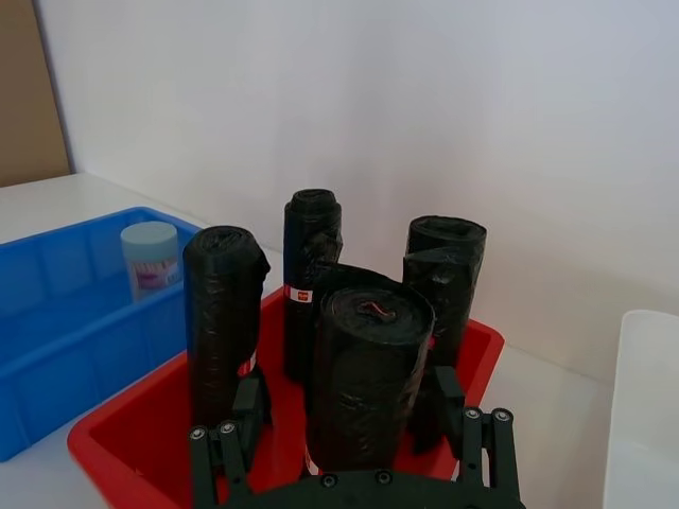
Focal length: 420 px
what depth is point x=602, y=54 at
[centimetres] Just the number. 30
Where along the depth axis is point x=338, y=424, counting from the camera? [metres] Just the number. 0.17
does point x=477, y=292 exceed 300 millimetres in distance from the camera yes
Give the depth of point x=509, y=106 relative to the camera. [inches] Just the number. 14
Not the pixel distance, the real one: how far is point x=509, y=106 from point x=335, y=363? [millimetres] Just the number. 284
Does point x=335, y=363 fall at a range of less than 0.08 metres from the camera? no
